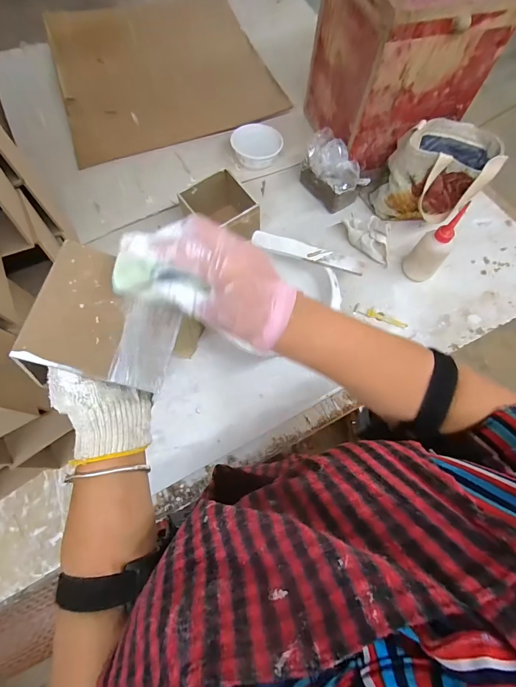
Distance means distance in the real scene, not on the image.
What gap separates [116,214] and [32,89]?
50.0cm

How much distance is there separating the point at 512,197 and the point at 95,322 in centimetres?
201.1

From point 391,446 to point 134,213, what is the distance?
71.8 cm

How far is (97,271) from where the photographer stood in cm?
29.1

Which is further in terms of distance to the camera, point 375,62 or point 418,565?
point 375,62

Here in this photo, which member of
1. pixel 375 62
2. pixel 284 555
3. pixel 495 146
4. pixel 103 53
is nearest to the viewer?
pixel 284 555

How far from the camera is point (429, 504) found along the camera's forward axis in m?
0.181

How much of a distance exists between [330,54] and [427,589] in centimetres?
87.3

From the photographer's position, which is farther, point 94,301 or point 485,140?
point 485,140

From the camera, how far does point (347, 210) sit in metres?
0.764

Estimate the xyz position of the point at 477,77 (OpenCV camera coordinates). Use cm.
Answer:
(40.5, -49.1, 62.8)

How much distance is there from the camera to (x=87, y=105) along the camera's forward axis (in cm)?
87.7

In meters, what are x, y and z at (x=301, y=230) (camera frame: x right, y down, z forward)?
(0.092, -0.242, 0.727)

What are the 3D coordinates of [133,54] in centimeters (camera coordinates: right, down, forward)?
(-35.6, -82.5, 97.0)

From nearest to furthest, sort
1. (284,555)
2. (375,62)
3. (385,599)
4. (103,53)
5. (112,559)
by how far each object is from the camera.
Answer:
(385,599)
(284,555)
(112,559)
(375,62)
(103,53)

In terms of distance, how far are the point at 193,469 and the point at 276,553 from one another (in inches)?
15.64

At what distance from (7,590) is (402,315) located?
2.583 feet

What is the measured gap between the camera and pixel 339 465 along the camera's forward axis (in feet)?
0.775

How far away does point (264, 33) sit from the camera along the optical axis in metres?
0.969

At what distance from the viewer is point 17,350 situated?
0.815 ft

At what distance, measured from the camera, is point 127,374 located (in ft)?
0.896

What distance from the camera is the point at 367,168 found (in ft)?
2.563

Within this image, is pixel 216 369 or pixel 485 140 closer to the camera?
pixel 216 369
